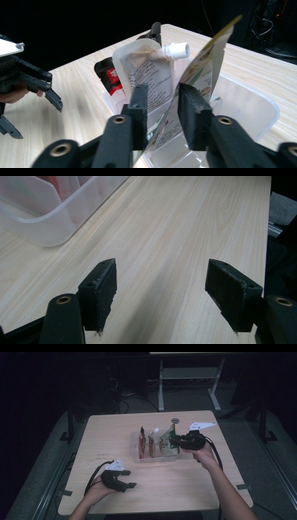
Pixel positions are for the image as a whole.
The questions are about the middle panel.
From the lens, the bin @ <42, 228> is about 12.8 centimetres away.
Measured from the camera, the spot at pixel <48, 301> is 13.9 centimetres away.
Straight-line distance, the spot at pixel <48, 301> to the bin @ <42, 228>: 6.6 centimetres.
